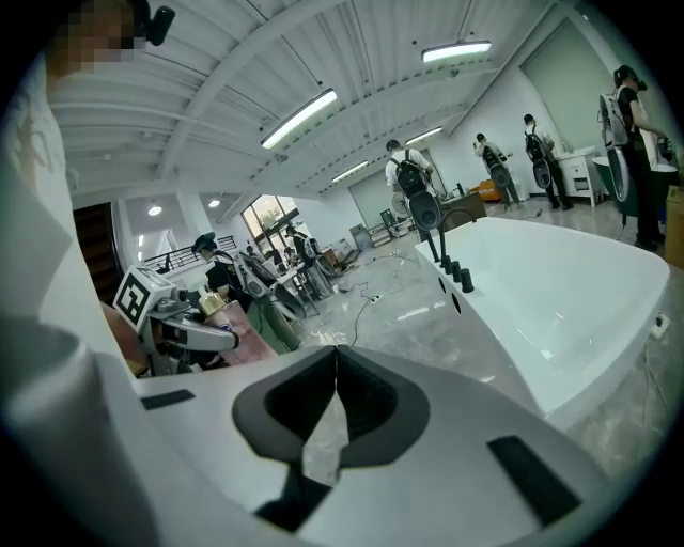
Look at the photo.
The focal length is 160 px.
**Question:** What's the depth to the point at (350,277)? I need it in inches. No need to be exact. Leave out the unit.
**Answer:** 142

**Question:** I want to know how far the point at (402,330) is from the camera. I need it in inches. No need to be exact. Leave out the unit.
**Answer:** 52

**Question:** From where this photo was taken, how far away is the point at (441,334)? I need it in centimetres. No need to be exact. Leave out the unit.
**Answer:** 106

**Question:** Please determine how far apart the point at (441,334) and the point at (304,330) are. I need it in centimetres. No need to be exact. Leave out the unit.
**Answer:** 178

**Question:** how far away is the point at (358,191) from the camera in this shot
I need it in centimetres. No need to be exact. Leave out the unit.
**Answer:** 473

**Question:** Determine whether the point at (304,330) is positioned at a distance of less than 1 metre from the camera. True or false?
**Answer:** false

